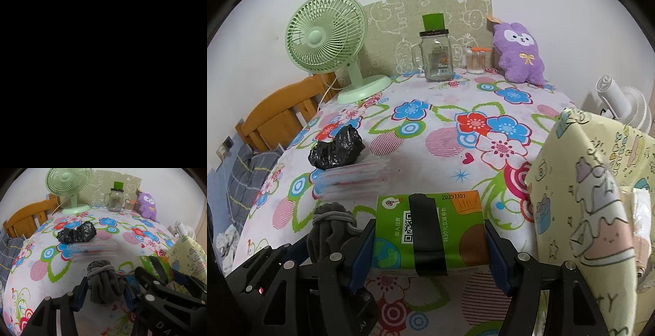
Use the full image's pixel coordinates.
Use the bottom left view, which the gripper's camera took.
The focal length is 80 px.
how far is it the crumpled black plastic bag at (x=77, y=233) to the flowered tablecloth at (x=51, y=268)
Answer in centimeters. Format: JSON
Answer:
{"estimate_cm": 10.2}
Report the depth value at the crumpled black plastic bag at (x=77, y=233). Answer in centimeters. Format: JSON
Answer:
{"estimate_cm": 17.9}
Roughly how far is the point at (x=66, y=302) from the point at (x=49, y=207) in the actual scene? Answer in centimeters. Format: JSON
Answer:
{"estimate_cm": 63.9}
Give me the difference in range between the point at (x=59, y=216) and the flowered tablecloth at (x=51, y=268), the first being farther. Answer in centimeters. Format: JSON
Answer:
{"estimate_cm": 18.4}
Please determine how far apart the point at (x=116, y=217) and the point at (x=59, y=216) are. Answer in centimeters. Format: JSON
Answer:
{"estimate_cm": 29.9}
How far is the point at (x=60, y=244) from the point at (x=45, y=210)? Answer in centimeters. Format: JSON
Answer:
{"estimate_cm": 52.5}
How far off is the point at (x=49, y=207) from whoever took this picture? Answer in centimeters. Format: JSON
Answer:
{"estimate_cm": 38.6}
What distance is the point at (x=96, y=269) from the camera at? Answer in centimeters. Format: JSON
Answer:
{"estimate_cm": 9.9}
